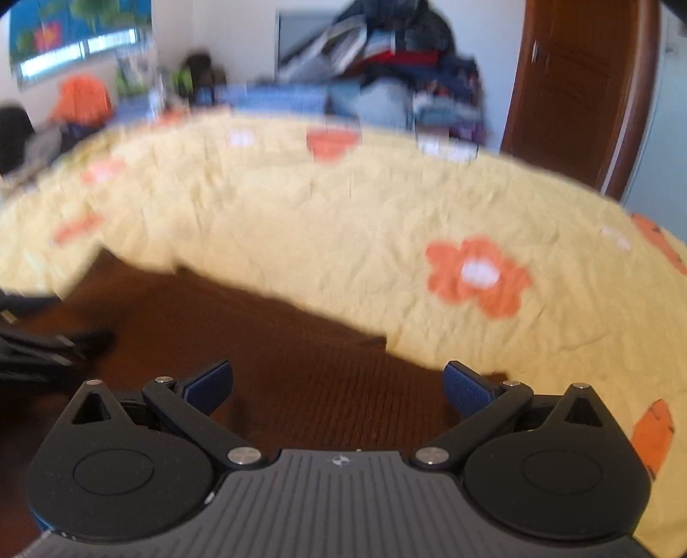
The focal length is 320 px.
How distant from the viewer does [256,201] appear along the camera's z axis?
31.9 cm

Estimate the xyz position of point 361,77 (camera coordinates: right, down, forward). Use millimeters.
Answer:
(121, -1197, 1533)

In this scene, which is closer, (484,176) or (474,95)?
(484,176)

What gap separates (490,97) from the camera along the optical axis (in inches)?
68.67

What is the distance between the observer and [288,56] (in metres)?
1.75

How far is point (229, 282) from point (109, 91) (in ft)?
7.92

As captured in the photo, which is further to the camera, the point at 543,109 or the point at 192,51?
the point at 192,51

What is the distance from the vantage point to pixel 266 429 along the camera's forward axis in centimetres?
14.3

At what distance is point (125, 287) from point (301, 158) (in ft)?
0.95

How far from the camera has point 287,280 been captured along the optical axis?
9.22 inches

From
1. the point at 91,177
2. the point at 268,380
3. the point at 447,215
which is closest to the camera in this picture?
the point at 268,380

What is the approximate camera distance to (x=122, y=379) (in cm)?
15.6

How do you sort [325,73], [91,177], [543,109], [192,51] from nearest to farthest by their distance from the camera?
[91,177]
[325,73]
[543,109]
[192,51]

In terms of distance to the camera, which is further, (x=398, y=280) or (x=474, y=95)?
(x=474, y=95)

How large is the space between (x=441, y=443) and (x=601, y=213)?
51.0 cm

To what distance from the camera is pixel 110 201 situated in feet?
1.07

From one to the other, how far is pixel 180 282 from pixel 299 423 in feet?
0.47

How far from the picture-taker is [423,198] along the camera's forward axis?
338mm

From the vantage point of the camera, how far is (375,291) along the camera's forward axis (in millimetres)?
228

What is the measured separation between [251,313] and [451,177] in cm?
31.9

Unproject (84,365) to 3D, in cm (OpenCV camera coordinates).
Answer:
(-16.1, 4.9, 14.8)

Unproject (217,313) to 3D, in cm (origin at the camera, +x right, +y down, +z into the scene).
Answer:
(-8.1, 1.8, 19.9)

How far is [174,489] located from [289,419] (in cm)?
11.1
